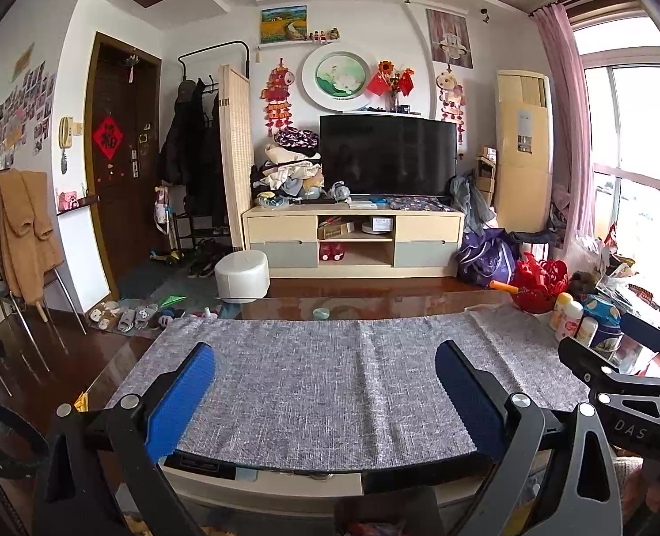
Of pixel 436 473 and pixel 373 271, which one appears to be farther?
pixel 373 271

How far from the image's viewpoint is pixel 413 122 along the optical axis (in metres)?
1.805

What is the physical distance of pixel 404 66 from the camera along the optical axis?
66.95 inches

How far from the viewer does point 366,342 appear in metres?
0.584

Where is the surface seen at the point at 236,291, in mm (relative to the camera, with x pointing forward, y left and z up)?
(1397, 499, -124)

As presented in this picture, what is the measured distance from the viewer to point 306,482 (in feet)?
1.328

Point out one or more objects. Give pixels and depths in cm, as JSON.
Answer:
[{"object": "small round lid", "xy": [321, 313], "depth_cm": 72.4}]

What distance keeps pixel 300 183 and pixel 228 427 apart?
1717mm

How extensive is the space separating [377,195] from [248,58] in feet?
5.231

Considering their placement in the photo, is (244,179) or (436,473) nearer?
(436,473)

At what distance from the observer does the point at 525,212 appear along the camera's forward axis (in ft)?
5.321

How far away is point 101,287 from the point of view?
1.353 metres

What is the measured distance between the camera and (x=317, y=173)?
1869 mm

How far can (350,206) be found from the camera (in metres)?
1.749

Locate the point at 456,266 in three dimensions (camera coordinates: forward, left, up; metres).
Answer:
(1.763, -0.881, 0.007)

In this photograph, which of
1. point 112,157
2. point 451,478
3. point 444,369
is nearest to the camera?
point 444,369

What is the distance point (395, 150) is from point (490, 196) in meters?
0.803

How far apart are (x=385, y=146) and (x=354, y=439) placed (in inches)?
76.58
